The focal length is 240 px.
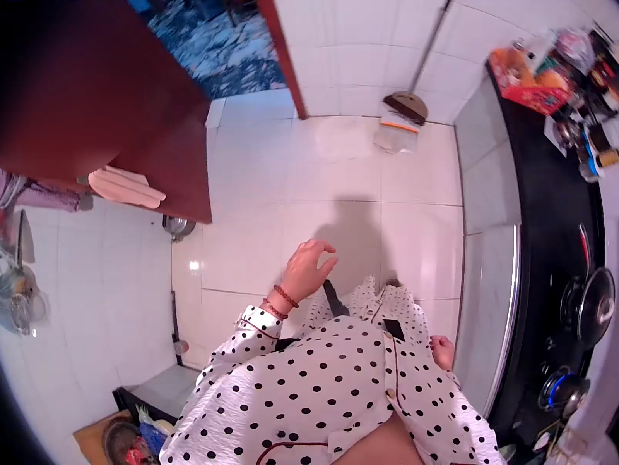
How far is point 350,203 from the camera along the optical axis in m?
1.395

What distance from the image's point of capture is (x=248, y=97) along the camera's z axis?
1595 mm

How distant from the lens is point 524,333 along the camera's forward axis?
1.738ft

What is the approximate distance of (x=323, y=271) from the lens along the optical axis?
43.8 centimetres

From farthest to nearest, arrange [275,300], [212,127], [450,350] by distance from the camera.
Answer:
[212,127], [450,350], [275,300]

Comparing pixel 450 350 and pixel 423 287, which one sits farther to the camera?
pixel 423 287

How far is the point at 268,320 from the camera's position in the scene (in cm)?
38.2

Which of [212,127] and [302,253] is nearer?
[302,253]

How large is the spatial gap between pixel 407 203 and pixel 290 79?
0.985 meters

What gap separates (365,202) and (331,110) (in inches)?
25.56

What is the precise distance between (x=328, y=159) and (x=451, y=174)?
0.791 meters

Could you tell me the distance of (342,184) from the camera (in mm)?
1387

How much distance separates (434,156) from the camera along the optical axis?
1.316 metres

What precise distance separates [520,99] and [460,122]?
0.632m

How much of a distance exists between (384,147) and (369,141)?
0.103 metres

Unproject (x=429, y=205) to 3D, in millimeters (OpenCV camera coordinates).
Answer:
(725, -172, 1315)

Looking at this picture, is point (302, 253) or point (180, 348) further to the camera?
point (180, 348)

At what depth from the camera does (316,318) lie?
0.573 m

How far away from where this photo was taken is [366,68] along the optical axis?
0.978m

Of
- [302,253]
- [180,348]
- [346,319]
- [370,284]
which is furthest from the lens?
[180,348]

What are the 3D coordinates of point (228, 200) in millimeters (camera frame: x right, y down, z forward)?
(-547, -215, 1533)

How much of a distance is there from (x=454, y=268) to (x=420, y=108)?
38.29 inches

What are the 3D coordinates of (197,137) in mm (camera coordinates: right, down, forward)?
(-842, -693, 1509)
